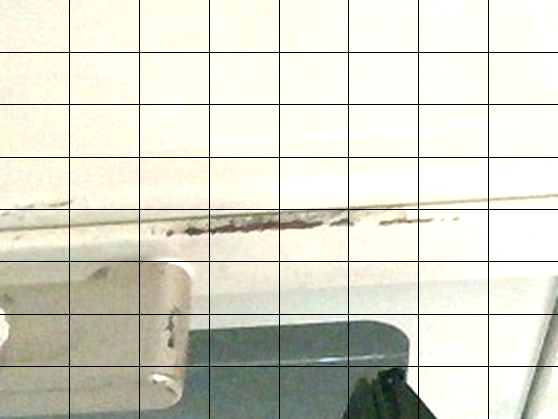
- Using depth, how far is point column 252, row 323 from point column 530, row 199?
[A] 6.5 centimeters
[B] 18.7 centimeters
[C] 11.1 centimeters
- [A]
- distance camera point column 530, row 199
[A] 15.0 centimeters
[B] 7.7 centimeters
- [A]
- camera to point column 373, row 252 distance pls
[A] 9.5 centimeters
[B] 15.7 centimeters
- [B]
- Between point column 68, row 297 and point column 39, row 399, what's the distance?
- 2.0 centimeters
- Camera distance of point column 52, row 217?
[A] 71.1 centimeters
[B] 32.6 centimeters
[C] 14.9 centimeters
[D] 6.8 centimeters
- [C]
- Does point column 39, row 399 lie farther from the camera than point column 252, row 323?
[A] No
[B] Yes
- [A]
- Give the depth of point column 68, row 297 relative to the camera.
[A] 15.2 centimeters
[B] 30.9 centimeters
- [A]
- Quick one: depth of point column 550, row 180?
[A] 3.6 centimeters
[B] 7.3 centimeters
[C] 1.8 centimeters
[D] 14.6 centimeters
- [D]
